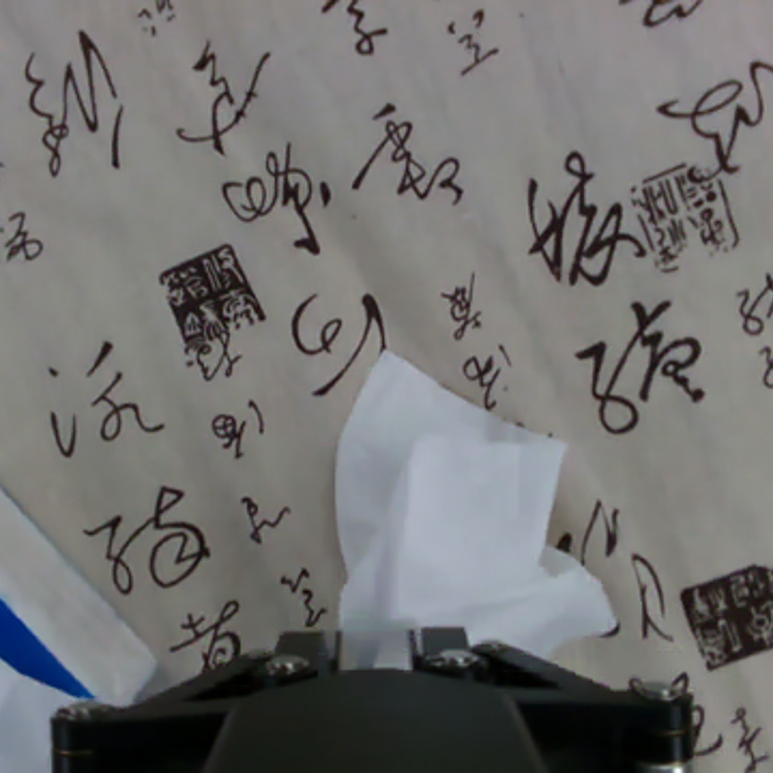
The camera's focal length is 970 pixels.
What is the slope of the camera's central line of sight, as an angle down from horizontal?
83°

